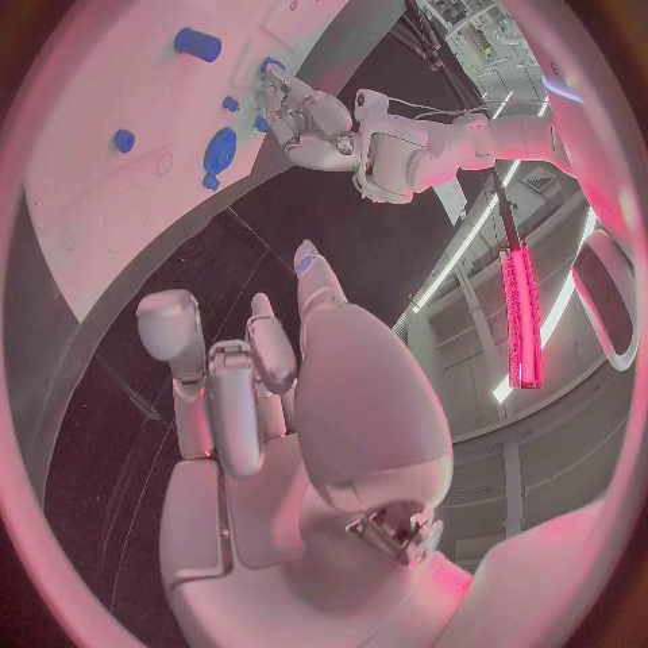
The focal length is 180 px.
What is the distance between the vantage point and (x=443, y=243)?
1075mm

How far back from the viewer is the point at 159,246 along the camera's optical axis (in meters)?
0.206

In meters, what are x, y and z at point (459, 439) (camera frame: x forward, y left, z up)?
(1.286, -1.353, -0.890)

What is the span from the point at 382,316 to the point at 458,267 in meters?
2.031

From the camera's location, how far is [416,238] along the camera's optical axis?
1063 mm

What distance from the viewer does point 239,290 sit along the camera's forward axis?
33.55 inches

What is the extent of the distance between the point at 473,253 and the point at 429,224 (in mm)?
2809

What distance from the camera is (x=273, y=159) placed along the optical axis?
0.443 metres

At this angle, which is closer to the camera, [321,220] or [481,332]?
[321,220]

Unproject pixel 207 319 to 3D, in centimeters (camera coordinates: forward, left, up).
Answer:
(72.0, 49.3, 1.4)

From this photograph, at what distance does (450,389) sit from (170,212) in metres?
3.004

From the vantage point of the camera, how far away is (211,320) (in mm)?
731

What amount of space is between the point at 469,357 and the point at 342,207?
2500 mm

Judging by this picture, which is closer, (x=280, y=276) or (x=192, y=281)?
(x=192, y=281)

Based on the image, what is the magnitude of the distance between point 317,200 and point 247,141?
2.460 ft

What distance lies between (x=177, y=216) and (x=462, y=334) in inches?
118.86

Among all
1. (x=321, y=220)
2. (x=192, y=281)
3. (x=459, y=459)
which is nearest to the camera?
(x=192, y=281)

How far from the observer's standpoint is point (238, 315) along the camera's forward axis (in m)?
0.816

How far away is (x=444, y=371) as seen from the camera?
90.05 inches

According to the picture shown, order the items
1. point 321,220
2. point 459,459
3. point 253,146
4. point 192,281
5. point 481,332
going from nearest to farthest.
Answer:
point 253,146
point 192,281
point 321,220
point 459,459
point 481,332

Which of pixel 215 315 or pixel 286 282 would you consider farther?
pixel 286 282

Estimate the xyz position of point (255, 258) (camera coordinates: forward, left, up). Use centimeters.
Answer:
(95.2, 34.6, 28.9)

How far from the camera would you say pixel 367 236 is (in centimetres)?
104.7
